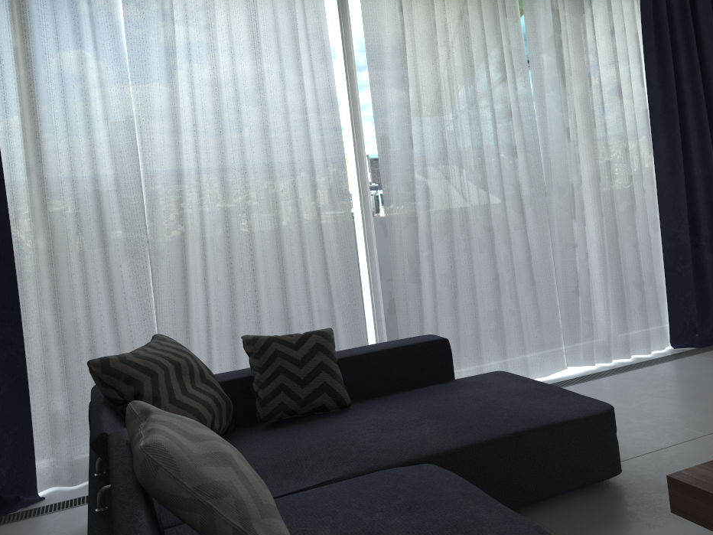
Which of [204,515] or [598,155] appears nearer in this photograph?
[204,515]

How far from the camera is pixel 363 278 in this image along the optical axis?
3962 mm

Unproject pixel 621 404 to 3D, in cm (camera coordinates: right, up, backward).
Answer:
(139, -71, -360)

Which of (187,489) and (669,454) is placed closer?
(187,489)

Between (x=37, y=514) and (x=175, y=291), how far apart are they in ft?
3.74

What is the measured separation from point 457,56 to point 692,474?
9.32 ft

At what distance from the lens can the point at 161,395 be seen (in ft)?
7.96

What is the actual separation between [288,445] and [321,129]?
1847 mm

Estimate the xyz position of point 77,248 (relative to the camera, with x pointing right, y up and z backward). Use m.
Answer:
(-1.35, 0.09, -3.30)

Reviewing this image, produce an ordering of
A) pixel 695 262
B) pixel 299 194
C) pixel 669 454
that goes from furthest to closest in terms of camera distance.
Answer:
pixel 695 262 → pixel 299 194 → pixel 669 454

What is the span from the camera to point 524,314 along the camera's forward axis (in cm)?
421

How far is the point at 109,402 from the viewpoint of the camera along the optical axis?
2.42 m

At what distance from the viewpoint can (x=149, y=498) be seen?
1.70 metres

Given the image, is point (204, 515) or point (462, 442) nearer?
point (204, 515)

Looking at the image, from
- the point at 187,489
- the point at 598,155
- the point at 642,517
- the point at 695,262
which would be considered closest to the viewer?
the point at 187,489

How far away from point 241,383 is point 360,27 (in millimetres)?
2254

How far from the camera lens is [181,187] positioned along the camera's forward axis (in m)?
3.41

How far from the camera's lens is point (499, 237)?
13.6 feet

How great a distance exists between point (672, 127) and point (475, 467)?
3.22 metres

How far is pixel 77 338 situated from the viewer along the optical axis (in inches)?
132

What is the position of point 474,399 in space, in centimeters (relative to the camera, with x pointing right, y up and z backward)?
(49, -54, -285)

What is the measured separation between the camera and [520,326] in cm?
415

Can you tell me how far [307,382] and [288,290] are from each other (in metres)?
0.88
